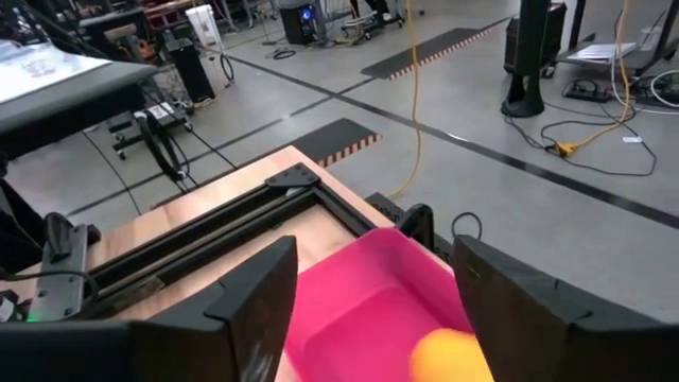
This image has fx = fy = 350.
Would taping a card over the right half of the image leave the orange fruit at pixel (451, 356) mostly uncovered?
no
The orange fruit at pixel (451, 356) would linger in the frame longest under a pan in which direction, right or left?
right
